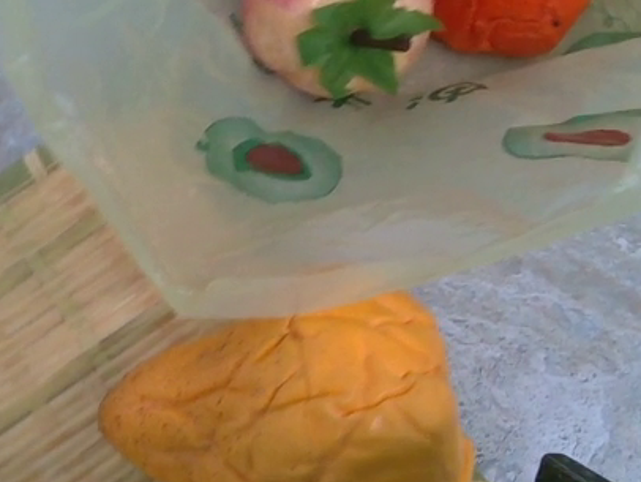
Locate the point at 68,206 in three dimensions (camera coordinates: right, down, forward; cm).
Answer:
(-7.5, -1.0, 17.7)

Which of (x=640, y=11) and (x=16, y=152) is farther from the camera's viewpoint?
(x=640, y=11)

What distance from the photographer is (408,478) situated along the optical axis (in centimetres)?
10.7

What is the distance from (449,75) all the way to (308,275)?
136mm

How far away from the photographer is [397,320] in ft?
0.394

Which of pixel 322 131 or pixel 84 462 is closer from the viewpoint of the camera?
pixel 84 462

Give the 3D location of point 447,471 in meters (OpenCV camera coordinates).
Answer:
(0.023, 0.041, 0.112)

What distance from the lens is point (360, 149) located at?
193 mm

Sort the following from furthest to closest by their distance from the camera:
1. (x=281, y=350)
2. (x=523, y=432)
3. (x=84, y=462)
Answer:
1. (x=523, y=432)
2. (x=84, y=462)
3. (x=281, y=350)

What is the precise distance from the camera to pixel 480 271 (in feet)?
0.666

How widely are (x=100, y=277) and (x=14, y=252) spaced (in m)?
0.026

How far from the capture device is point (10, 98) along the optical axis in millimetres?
204

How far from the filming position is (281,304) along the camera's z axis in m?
0.120

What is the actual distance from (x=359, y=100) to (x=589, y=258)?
9.1 centimetres

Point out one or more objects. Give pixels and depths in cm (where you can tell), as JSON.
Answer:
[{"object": "wrinkled orange fruit", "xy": [297, 449], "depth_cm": 10.8}, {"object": "green leaf", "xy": [343, 49], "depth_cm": 18.8}, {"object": "plastic bag", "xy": [204, 133]}]

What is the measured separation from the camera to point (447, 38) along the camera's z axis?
8.90 inches

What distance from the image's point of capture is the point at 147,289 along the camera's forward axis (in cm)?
17.5

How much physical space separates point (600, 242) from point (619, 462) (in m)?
0.070
